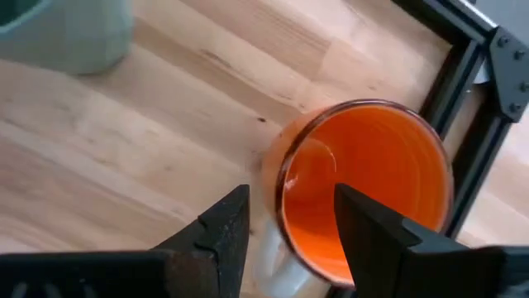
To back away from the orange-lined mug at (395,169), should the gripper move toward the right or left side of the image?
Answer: Left
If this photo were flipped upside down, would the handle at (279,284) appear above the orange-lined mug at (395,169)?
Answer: Yes
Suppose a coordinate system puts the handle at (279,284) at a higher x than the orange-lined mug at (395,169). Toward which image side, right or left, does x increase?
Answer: Left
